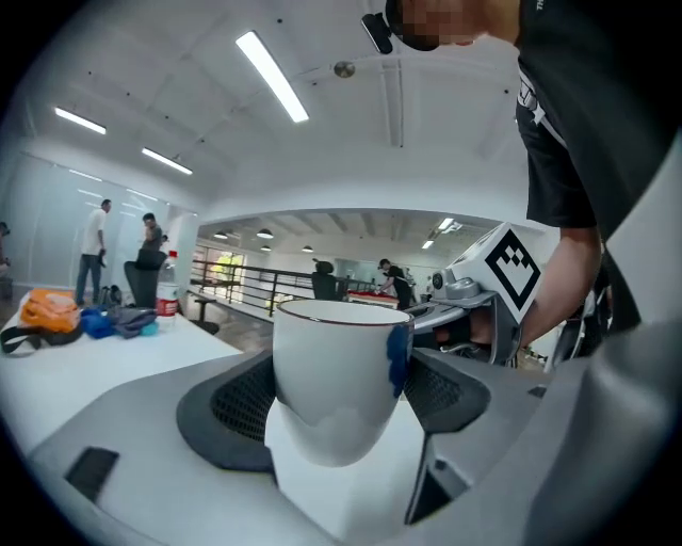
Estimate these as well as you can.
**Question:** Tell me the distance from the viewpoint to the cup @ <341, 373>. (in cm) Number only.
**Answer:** 5.4

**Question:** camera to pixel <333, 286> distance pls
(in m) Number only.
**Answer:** 1.953

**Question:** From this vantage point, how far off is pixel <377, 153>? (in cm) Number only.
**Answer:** 255.6

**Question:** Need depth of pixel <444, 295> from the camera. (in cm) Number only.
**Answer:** 16.0

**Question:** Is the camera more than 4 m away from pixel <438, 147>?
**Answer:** No.

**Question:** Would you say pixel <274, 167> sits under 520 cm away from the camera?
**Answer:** Yes.

